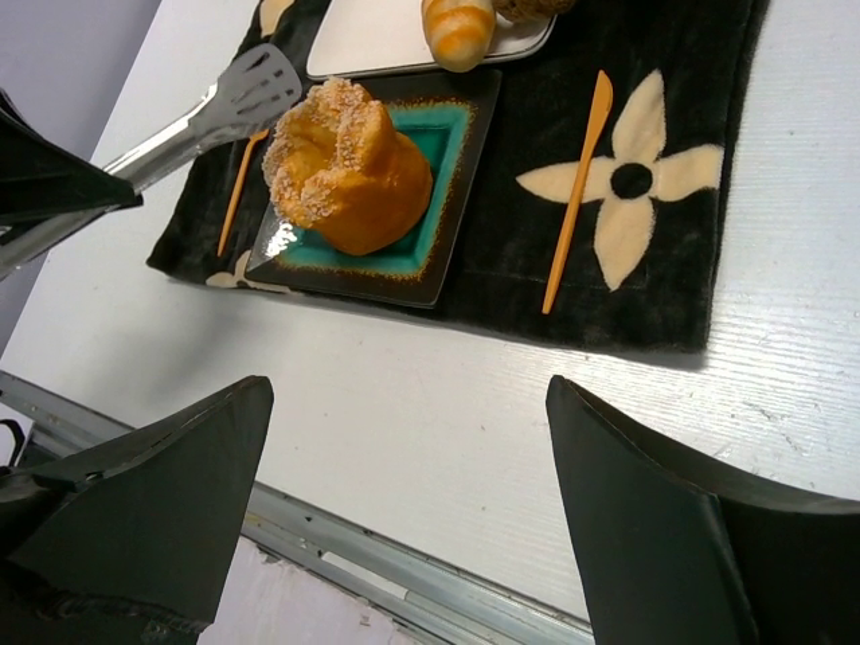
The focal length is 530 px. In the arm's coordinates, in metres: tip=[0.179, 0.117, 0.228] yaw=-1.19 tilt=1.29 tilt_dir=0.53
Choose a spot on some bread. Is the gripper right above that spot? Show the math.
Bread: at (458, 26)
Spot straight below the gripper: (579, 468)
Error right in the picture ~ -0.043 m
Error up in the picture ~ 0.322 m
Picture right, in the arm's axes = (cos(yaw), sin(yaw)) = (cos(-1.19), sin(-1.19)) = (0.372, -0.928)
Picture up, in the arm's axes = (-sin(yaw), cos(yaw)) = (0.928, 0.372)
Move = error right * picture right + error up * picture up = -0.043 * (0.372, -0.928) + 0.322 * (0.928, 0.372) = (0.283, 0.160) m
Target = tip + move = (0.179, 0.117) + (0.283, 0.160) = (0.462, 0.277) m
Length of the move = sqrt(0.283**2 + 0.160**2) = 0.325 m
Lined up (within 0.02 m)? 0.325 >= 0.02, so no
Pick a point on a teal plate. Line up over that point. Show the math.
Teal plate: at (444, 110)
Spot straight below the gripper: (579, 468)
Error right in the picture ~ -0.079 m
Error up in the picture ~ 0.295 m
Picture right, in the arm's axes = (cos(yaw), sin(yaw)) = (cos(-1.19), sin(-1.19)) = (0.372, -0.928)
Picture up, in the arm's axes = (-sin(yaw), cos(yaw)) = (0.928, 0.372)
Move = error right * picture right + error up * picture up = -0.079 * (0.372, -0.928) + 0.295 * (0.928, 0.372) = (0.244, 0.183) m
Target = tip + move = (0.179, 0.117) + (0.244, 0.183) = (0.423, 0.300) m
Length of the move = sqrt(0.244**2 + 0.183**2) = 0.305 m
Lined up before the move (within 0.02 m)? 0.305 >= 0.02, so no
